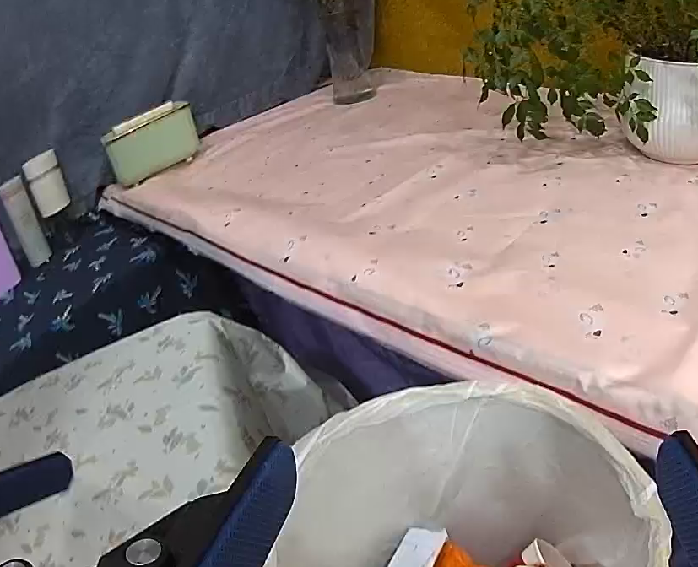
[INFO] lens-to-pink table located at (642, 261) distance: 15.8 inches.
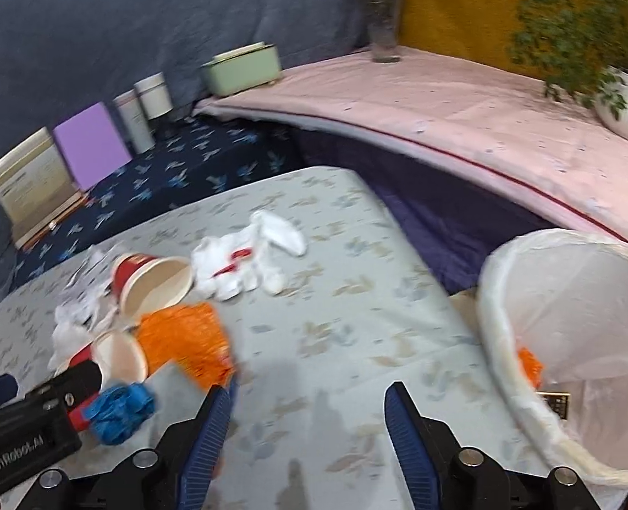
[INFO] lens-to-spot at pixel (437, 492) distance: 2.4 inches.
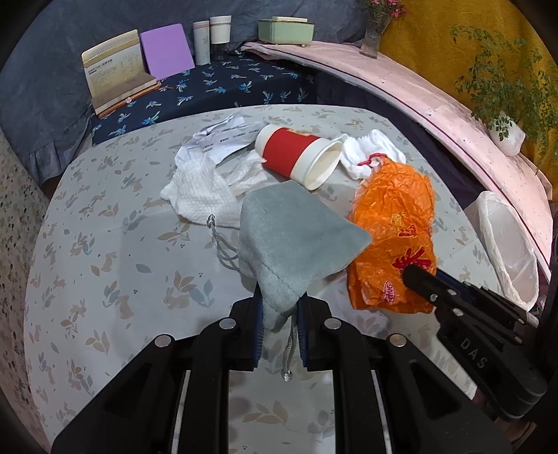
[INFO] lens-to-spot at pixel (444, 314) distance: 3.6 inches.
